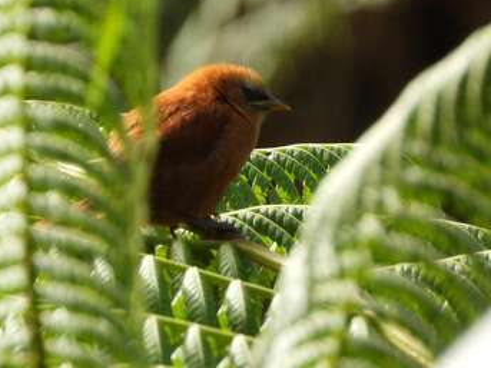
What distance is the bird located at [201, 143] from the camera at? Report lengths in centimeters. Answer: Roughly 99.3 cm from the viewpoint.
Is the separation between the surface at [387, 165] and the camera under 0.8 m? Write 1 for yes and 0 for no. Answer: 1
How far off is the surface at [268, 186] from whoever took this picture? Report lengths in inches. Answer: I'd say 30.7 in.
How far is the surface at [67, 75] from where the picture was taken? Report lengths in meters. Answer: 0.544 m.
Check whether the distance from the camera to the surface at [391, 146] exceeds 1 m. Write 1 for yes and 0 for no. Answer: 0
